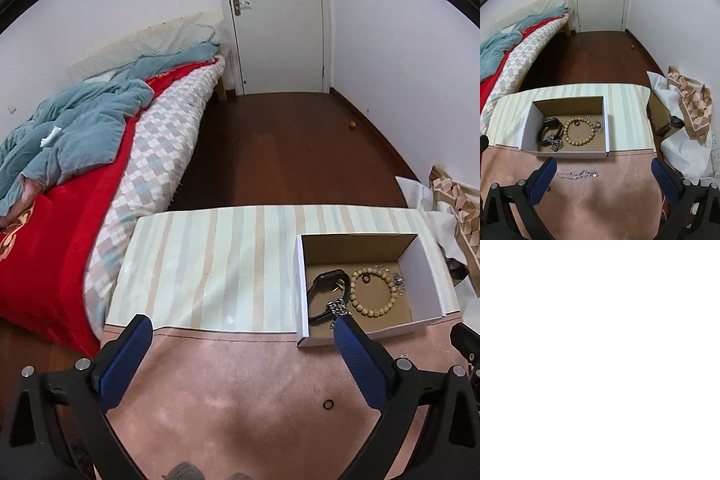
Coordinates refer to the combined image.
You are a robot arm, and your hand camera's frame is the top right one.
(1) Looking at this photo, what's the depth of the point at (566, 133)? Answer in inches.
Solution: approx. 10.6 in
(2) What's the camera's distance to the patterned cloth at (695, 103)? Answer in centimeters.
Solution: approx. 47.6 cm
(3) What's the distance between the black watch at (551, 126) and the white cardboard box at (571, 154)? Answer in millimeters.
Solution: approx. 109 mm
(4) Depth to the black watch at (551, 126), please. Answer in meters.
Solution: approx. 0.267 m
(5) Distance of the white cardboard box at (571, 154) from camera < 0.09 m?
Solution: no
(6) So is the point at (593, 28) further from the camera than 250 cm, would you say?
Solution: no
